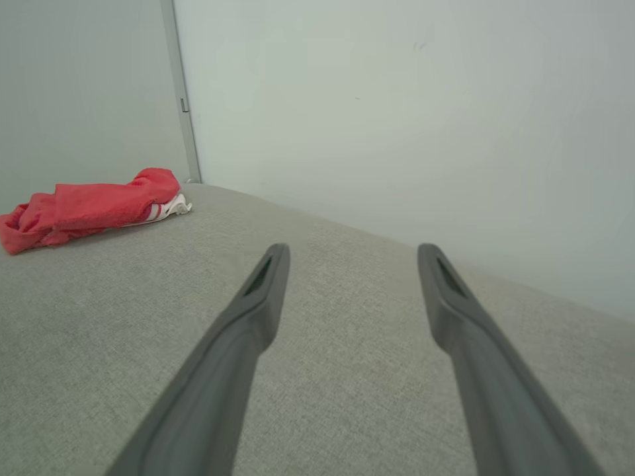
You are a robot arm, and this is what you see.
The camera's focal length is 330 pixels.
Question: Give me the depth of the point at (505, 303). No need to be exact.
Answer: 305 millimetres

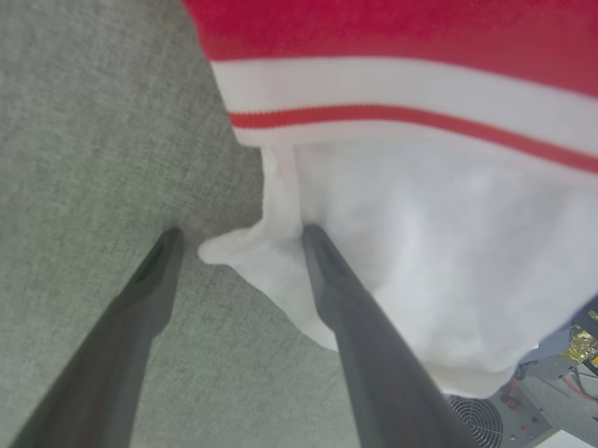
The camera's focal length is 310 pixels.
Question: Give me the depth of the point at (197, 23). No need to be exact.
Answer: 61 millimetres

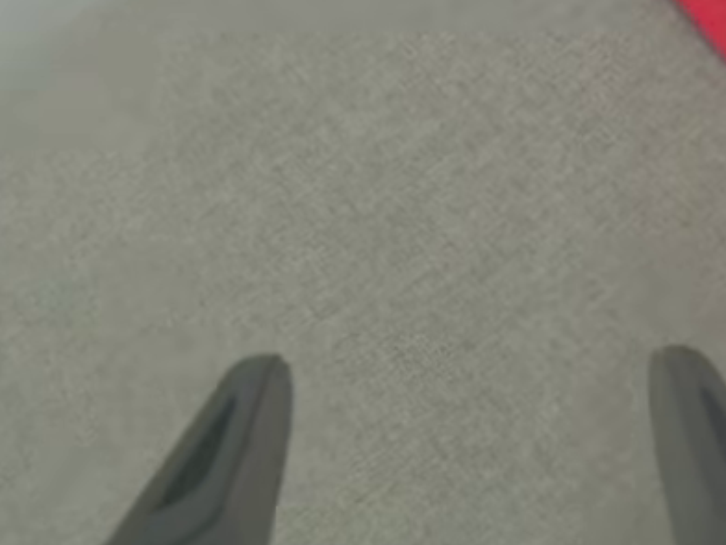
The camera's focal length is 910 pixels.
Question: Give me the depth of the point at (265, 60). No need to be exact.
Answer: 337 millimetres

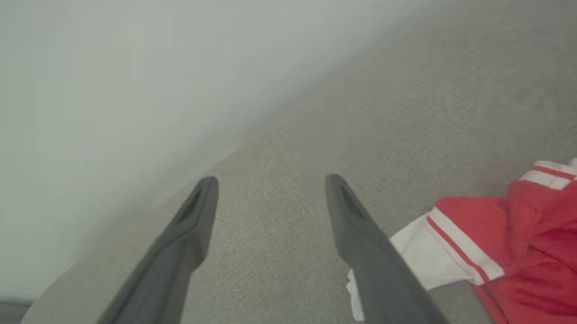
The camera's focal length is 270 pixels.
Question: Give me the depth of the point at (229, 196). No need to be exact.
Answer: 349 millimetres

